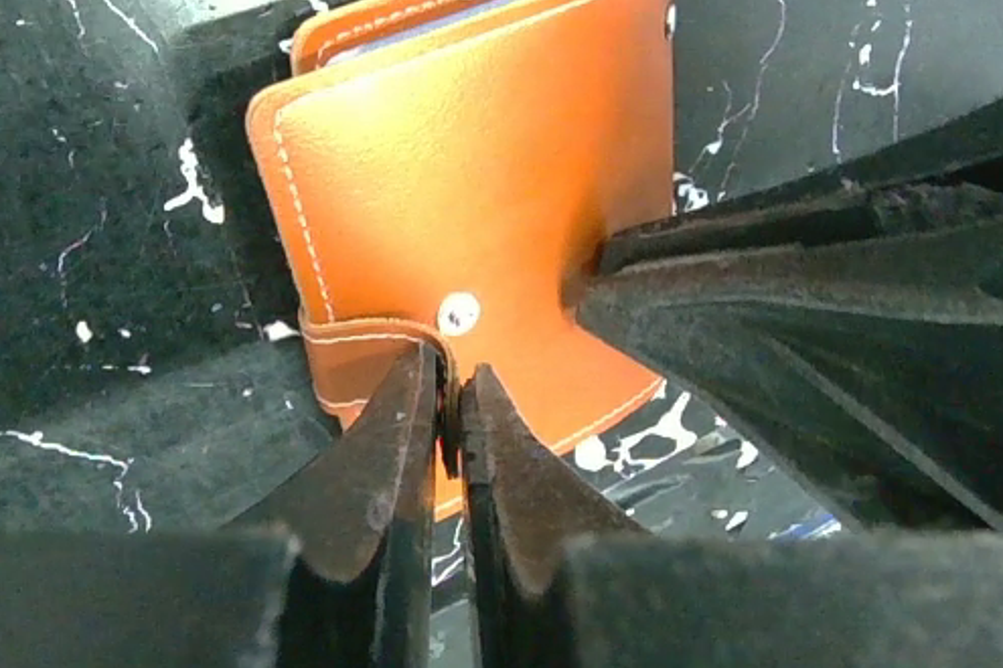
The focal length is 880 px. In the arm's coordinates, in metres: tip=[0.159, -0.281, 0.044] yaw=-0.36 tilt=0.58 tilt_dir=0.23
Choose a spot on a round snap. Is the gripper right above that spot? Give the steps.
Round snap: at (458, 312)
Where the gripper would land: (418, 334)
Offset right in the image ≈ 0.008 m
Offset up in the image ≈ 0.002 m
Image right, in the arm's axes = (cos(yaw), sin(yaw)) = (cos(-0.36), sin(-0.36)) = (0.936, -0.352)
Image up, in the arm's axes = (-sin(yaw), cos(yaw)) = (0.352, 0.936)
Move = offset right × image right + offset up × image up = 0.008 × (0.936, -0.352) + 0.002 × (0.352, 0.936) = (0.008, -0.001) m
Target = tip + move = (0.159, -0.281) + (0.008, -0.001) = (0.167, -0.282) m
Length of the move = √(0.008² + (-0.001)²) = 0.008 m
Lined up (within 0.02 m)? 0.008 < 0.02, so yes
